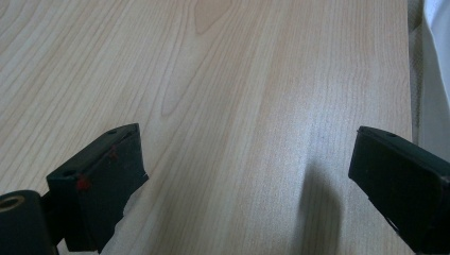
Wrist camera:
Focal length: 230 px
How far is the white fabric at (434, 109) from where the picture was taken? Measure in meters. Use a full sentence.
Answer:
The distance from the camera to the white fabric at (434, 109) is 0.138 metres.
